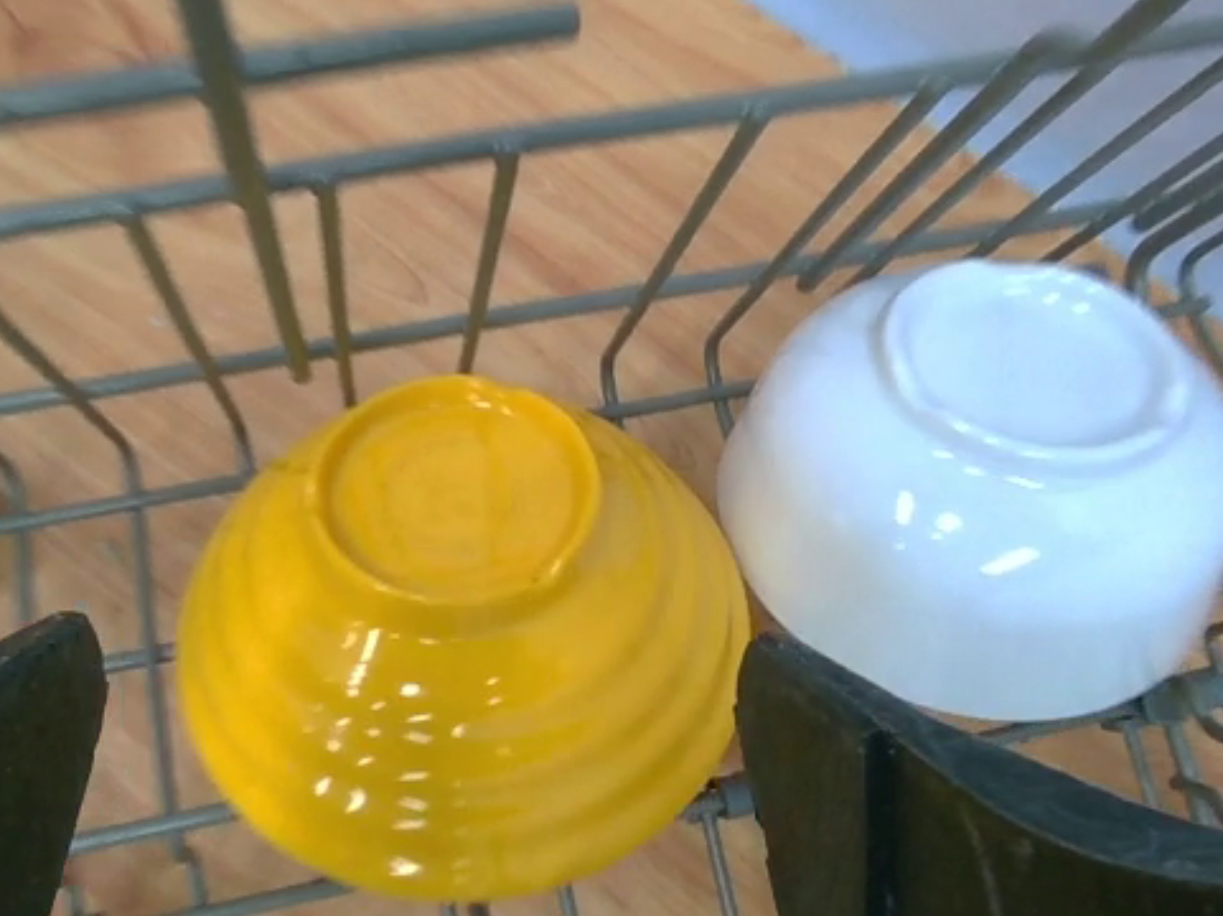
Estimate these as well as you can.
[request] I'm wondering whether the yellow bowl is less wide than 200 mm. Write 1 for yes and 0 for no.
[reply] 1
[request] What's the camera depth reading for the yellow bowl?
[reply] 194 mm
